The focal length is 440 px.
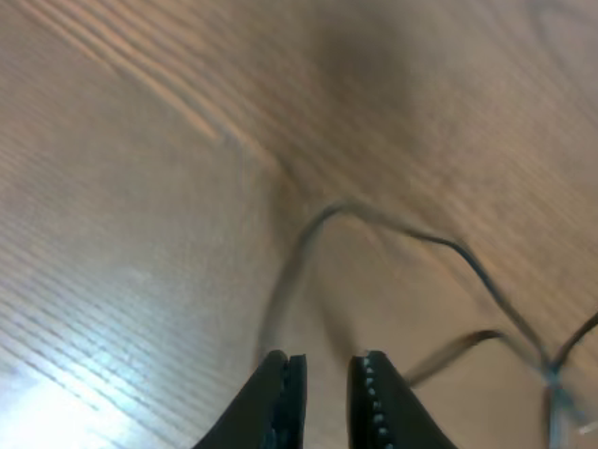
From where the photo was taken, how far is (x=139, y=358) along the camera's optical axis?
0.928ft

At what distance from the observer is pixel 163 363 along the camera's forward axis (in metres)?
0.29

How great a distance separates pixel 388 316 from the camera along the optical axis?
318 mm

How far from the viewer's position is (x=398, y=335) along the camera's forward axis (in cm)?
31.9

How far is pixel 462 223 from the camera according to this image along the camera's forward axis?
0.34 meters

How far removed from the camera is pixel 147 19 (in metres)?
0.30

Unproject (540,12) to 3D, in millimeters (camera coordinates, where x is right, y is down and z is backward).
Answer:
(209, -183, -366)

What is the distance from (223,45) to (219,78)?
0.02 meters

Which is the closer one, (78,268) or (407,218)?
(78,268)

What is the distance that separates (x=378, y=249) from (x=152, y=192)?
0.16 metres

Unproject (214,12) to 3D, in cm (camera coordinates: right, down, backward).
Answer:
(-5.9, -14.7, -30.9)

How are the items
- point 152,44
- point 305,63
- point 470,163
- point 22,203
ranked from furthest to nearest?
1. point 470,163
2. point 305,63
3. point 152,44
4. point 22,203

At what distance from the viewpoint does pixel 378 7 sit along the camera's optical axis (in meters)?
0.34

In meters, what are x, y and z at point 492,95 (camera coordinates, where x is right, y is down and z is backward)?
(0.158, -0.105, -0.350)

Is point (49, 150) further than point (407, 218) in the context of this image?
No

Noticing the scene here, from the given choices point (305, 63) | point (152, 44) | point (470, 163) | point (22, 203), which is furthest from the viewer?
point (470, 163)

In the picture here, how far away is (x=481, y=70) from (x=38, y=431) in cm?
40.0

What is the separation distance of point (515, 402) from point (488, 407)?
0.03 meters

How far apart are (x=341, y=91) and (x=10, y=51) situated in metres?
0.21

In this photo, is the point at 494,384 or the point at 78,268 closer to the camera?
the point at 78,268

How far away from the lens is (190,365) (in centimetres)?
28.9

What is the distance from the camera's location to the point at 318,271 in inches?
12.22

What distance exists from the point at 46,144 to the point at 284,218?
155 mm
